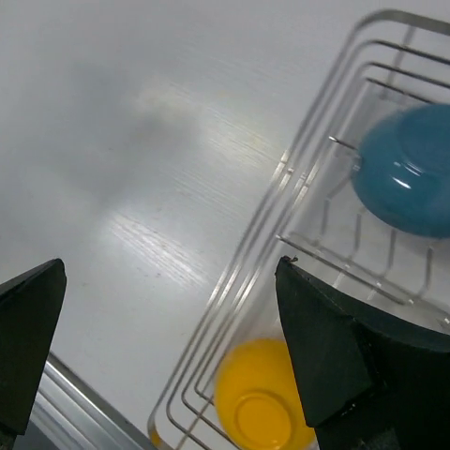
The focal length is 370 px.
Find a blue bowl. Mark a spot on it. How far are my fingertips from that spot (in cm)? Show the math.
Where the fingertips would meet: at (168, 269), depth ≈ 14.9 cm
Blue bowl: at (412, 178), depth ≈ 26.0 cm
Ahead = object depth − fingertip depth = 26.0 − 14.9 = 11.1 cm
Right of the fingertips ≈ 17.0 cm
Down from the fingertips ≈ -5.0 cm
Straight-line distance = √(ahead² + right² + down²) = √(11.1² + 17.0² + (-5.0)²) = 20.9 cm
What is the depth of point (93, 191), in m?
0.478
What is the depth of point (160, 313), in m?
0.443
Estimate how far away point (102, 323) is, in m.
0.474
